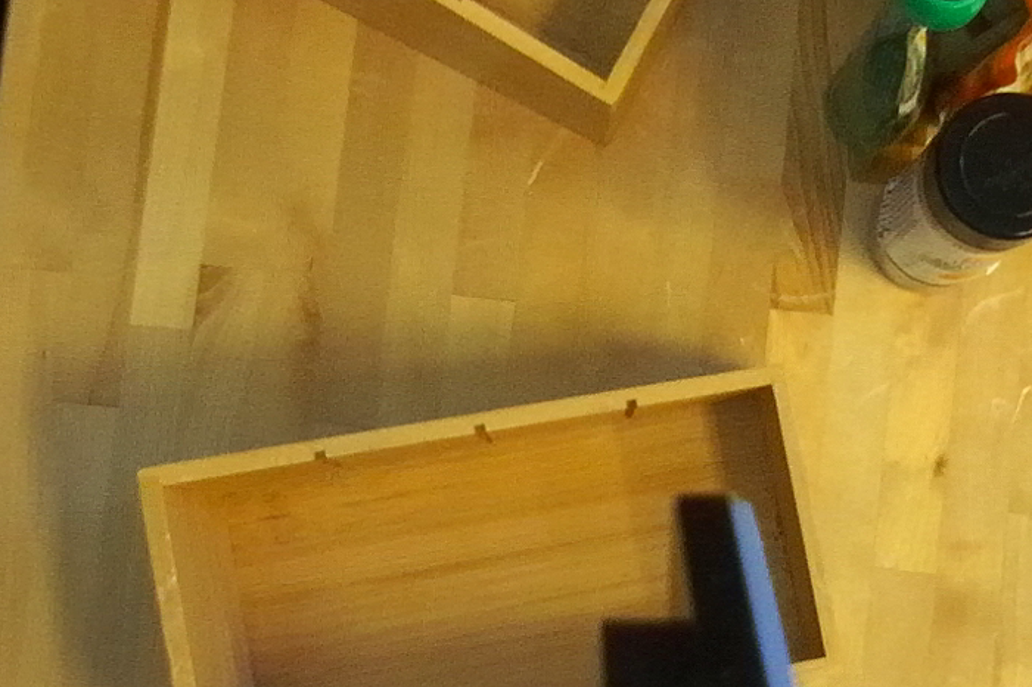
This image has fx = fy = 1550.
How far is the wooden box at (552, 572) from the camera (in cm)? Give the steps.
True size ≈ 26.3 cm
Edges: (165, 640), (800, 530)
Apparent size = √((800 − 165)² + (640 − 530)²) = 644 px
Distance = focal length × true size ÷ apparent size = 1550 × 26.3 ÷ 644 = 63.3 cm
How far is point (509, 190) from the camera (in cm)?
69.1
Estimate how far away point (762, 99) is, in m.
0.693
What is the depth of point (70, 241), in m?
0.690
